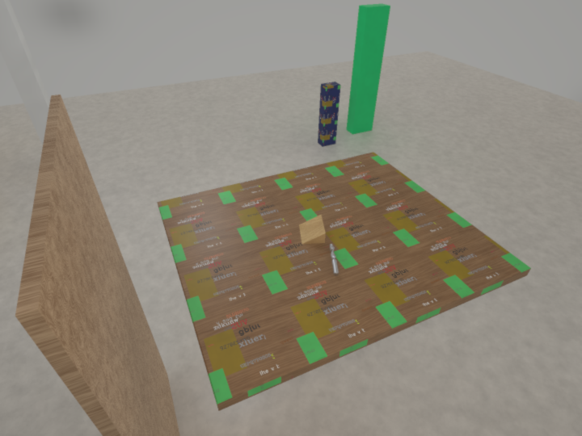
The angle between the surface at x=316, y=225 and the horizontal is 29°.
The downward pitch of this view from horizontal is 38°.
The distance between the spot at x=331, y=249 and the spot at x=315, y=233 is 6.2 centimeters.
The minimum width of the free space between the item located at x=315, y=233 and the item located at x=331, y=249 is 2.0 centimeters.
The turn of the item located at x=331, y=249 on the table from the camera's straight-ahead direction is 1°.
